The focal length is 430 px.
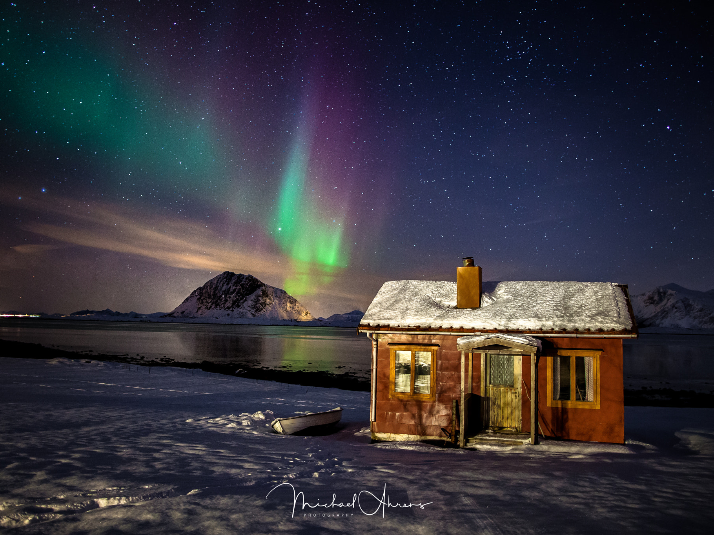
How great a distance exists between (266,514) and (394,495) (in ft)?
7.63

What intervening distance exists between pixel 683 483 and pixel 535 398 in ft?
12.1

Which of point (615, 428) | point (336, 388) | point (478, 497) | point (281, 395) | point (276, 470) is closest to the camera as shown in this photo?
point (478, 497)

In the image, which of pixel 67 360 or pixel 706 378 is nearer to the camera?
pixel 67 360

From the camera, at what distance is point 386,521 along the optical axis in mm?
6709

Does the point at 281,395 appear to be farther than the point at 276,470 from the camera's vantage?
Yes

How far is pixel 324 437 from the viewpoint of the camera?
46.2ft

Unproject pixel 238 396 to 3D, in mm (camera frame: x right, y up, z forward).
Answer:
(-6194, -6760, 22582)

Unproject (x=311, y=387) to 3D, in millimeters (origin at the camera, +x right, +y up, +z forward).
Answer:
(-3113, -8206, 29558)

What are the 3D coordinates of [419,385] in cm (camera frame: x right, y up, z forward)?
(190, -361, 1318)

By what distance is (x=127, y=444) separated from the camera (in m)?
11.0

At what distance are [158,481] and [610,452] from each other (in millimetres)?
10896

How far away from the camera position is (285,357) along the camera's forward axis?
192 feet

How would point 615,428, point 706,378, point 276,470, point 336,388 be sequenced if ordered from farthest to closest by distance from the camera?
point 706,378 → point 336,388 → point 615,428 → point 276,470

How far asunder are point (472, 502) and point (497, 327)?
6.02 meters

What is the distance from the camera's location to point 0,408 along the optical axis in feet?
48.6

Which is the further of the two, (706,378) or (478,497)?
(706,378)

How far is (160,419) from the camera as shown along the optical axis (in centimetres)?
1509

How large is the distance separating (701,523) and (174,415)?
50.3 ft

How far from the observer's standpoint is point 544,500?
7583mm

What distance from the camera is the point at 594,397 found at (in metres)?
12.4

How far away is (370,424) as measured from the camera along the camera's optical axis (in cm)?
1495

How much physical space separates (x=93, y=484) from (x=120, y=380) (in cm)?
1976
